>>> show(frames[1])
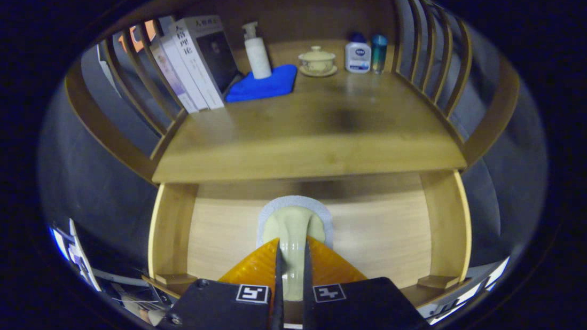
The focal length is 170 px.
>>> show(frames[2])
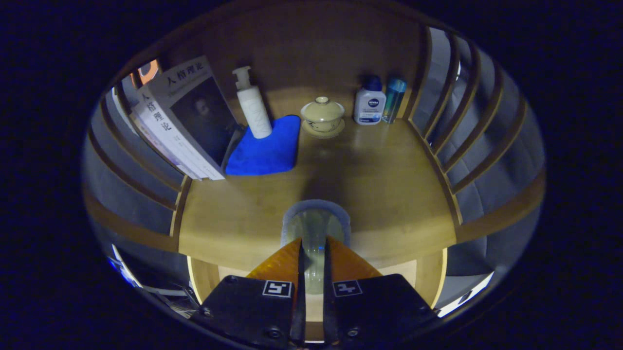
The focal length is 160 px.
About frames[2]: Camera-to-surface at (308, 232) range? approx. 5 inches
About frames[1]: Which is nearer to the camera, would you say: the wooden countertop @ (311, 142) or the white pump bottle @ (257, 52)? the wooden countertop
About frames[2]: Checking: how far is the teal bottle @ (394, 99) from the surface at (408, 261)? approx. 14 inches
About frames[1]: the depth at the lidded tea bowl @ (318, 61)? approx. 12 inches
